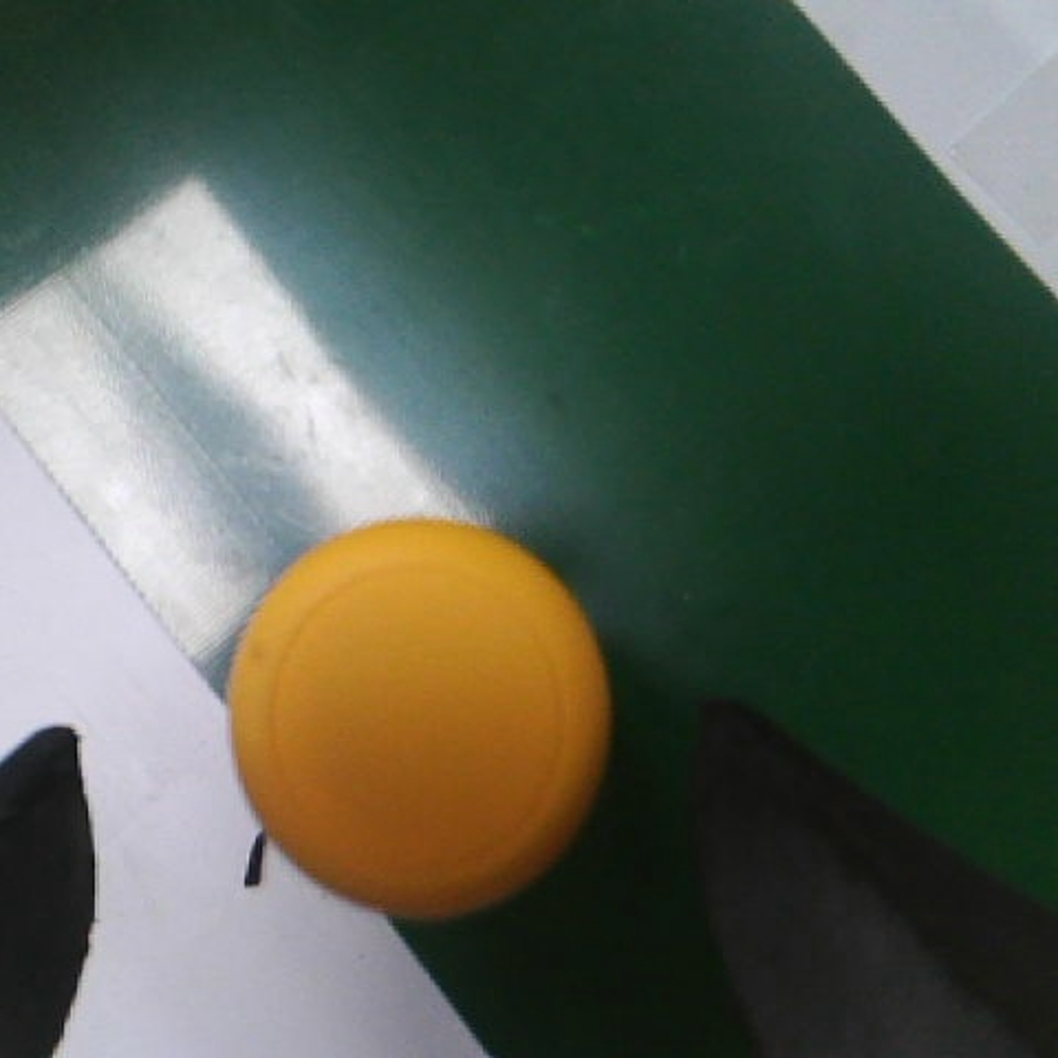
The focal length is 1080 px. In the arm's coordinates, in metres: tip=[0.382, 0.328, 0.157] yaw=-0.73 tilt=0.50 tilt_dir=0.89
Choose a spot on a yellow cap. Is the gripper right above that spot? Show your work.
Yellow cap: pixel (422, 715)
Going straight down, the gripper lands at: (409, 801)
Error right in the image: about 0.001 m
Error up in the image: about 0.009 m
Image right, in the arm's axes = (cos(yaw), sin(yaw)) = (cos(-0.73), sin(-0.73)) = (0.745, -0.667)
Image up, in the arm's axes = (-sin(yaw), cos(yaw)) = (0.667, 0.745)
Move = error right * image right + error up * image up = 0.001 * (0.745, -0.667) + 0.009 * (0.667, 0.745) = (0.007, 0.006) m
Target = tip + move = (0.382, 0.328) + (0.007, 0.006) = (0.389, 0.334) m
Length of the move = sqrt(0.007^2 + 0.006^2) = 0.009 m
Lined up (within 0.02 m)? 0.009 < 0.02, so yes
